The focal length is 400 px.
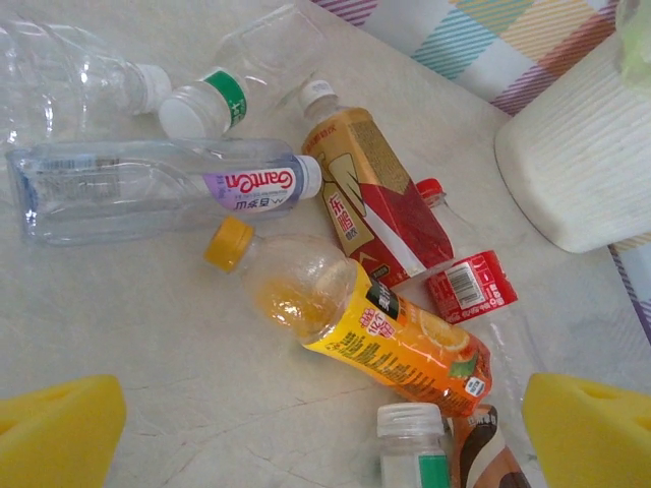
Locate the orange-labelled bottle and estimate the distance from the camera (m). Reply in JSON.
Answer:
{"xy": [392, 329], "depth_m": 0.241}

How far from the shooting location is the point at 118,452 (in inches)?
7.52

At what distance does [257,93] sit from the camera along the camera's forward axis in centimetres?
28.9

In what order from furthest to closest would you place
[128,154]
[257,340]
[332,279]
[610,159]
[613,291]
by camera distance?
[613,291]
[610,159]
[257,340]
[332,279]
[128,154]

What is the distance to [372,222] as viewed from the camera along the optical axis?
0.281 m

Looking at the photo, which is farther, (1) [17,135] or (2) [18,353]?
(1) [17,135]

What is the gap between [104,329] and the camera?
0.210 metres

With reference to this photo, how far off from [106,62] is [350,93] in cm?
25.7

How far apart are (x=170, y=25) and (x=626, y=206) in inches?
19.32

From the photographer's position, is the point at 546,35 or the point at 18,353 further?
the point at 546,35

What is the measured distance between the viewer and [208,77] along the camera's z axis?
0.871ft

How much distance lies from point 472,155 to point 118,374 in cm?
47.4

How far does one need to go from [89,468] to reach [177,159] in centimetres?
16.7

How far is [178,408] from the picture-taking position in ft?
0.699

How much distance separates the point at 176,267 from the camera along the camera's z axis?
245mm

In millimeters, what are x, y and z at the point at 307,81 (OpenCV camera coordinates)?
(-10, -135, 328)

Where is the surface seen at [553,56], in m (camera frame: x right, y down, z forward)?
(0.340, -0.274, 0.574)

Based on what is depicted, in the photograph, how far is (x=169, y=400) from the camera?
21.2cm
